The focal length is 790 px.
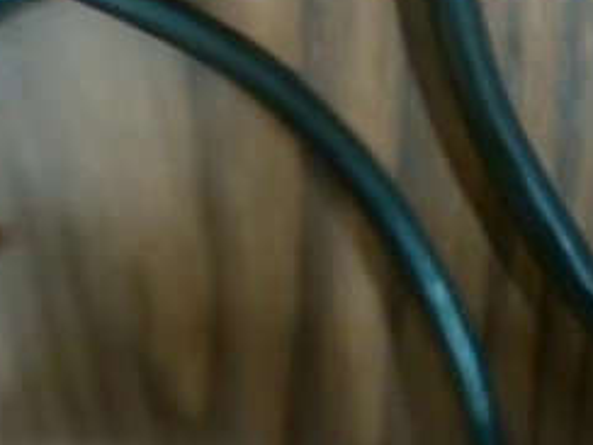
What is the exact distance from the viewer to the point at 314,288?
9.4 centimetres

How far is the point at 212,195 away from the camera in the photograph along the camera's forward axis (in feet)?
0.307

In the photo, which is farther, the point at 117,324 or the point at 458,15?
the point at 117,324

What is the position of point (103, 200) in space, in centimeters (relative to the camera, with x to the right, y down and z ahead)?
(-2.3, -0.3, 9.7)

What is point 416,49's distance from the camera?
84 mm

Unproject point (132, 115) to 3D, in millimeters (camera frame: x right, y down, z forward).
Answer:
(-19, -12, 93)

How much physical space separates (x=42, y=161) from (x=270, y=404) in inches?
1.62

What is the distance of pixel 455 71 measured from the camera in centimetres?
8.2

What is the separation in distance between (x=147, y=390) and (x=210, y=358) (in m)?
0.011

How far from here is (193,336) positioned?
0.328 feet

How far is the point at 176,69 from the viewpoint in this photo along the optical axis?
90mm

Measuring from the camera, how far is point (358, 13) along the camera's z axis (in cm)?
8.4

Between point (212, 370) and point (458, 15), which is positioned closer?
point (458, 15)

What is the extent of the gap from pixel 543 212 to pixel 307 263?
0.028 meters

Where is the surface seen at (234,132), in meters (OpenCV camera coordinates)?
(-0.007, -0.010, 0.091)

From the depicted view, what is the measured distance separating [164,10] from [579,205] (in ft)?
0.161

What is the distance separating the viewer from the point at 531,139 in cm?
8.4

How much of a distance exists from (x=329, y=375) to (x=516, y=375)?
0.023 meters

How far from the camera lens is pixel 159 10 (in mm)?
86
